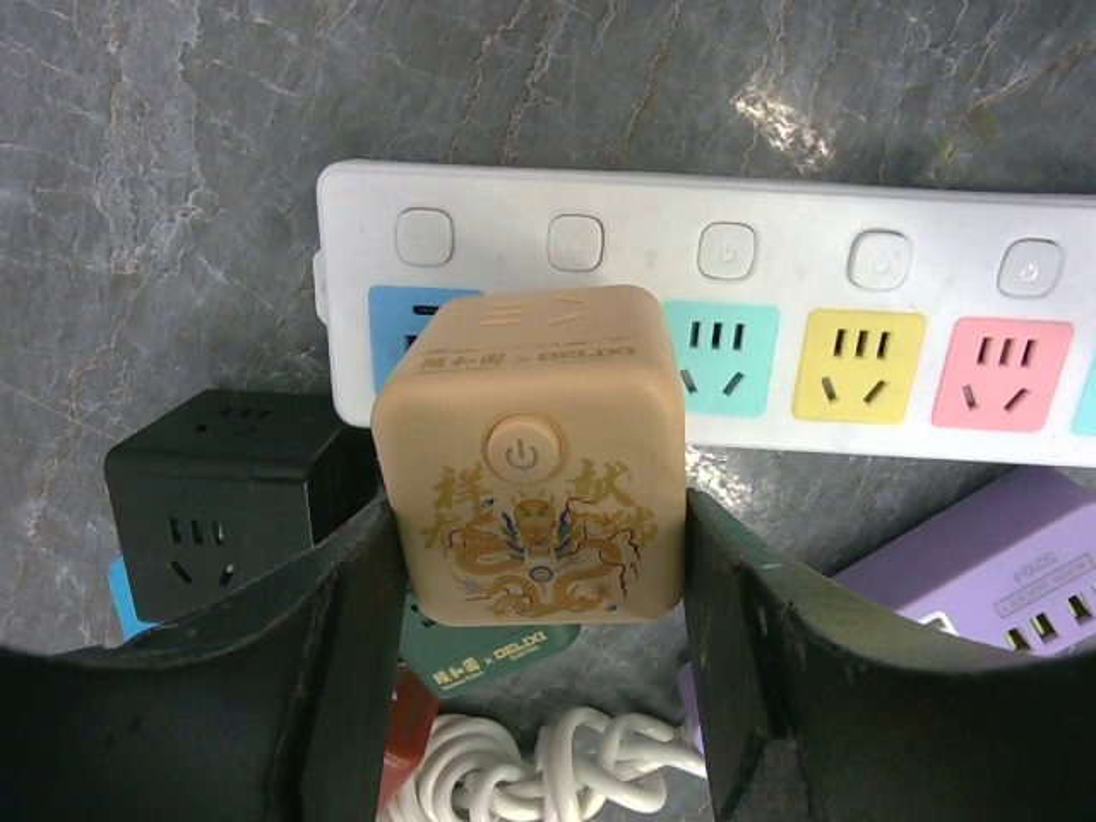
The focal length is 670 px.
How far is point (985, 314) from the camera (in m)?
0.188
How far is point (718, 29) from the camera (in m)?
0.191
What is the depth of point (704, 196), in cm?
18.0
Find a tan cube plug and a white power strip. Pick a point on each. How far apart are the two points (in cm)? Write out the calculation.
Tan cube plug: pixel (530, 444), depth ≈ 11.7 cm
White power strip: pixel (891, 259), depth ≈ 18.2 cm
Gap across the image ≈ 10.7 cm
Depth gap = 18.2 − 11.7 = 6.5 cm
Distance = √(gap across the image² + depth gap²) = √(10.7² + 6.5²) = 12.5 cm
